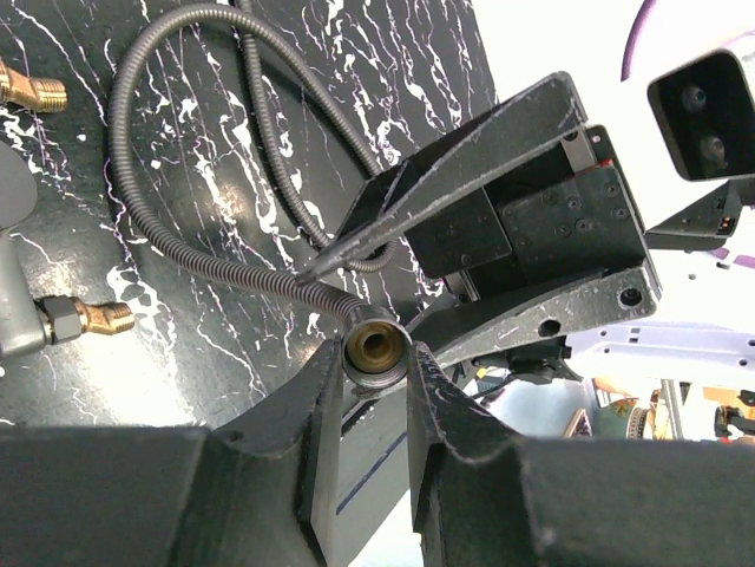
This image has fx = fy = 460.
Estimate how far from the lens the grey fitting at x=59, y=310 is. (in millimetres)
277 mm
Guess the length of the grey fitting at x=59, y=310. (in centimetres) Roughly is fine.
3 cm
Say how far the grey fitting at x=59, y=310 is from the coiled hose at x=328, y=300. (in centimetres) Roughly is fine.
20 cm
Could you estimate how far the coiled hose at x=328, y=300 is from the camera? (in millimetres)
189 mm
